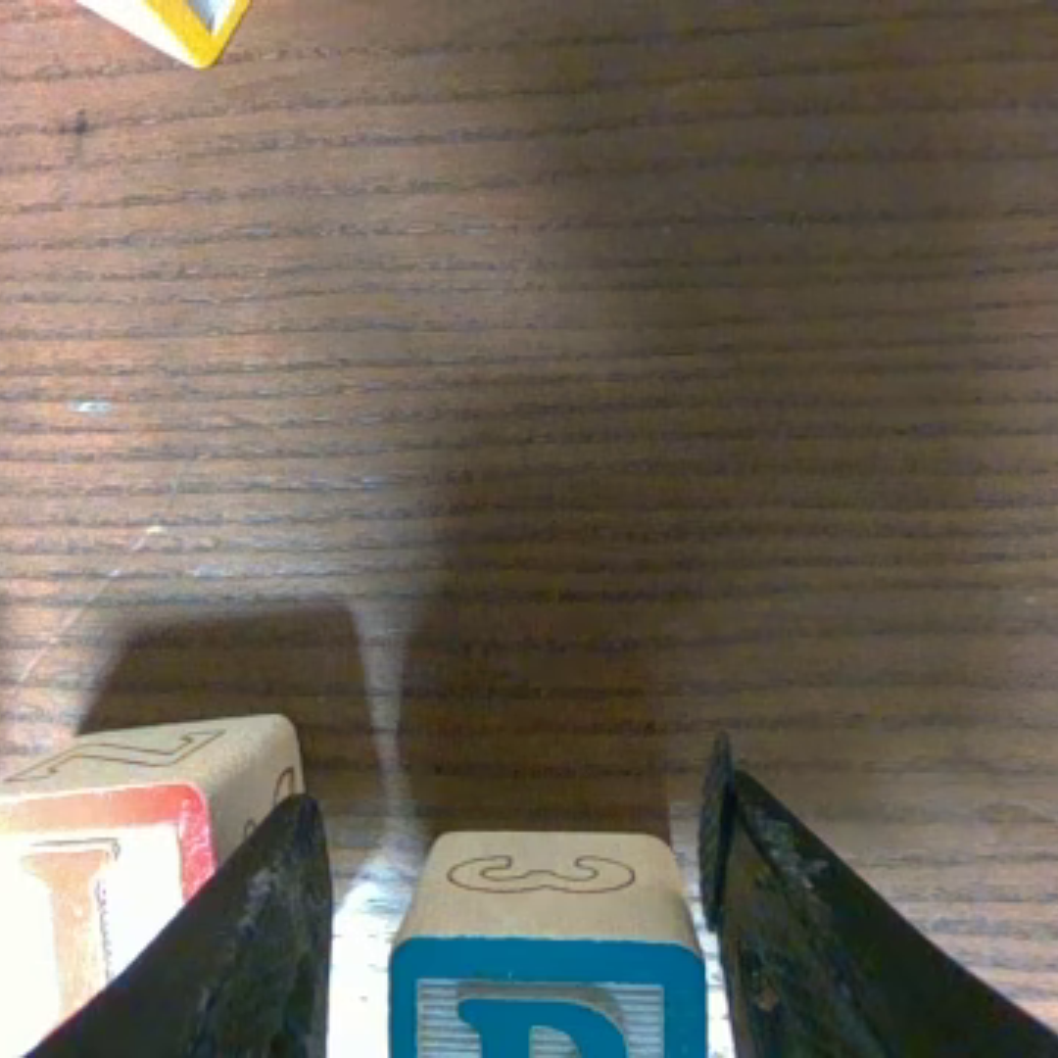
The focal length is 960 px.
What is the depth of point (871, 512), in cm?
11.4
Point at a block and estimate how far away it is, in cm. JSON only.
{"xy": [548, 953], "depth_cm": 8.6}
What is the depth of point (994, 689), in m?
0.113
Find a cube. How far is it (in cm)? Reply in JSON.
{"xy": [77, 847], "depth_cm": 9.1}
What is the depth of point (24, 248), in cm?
12.2
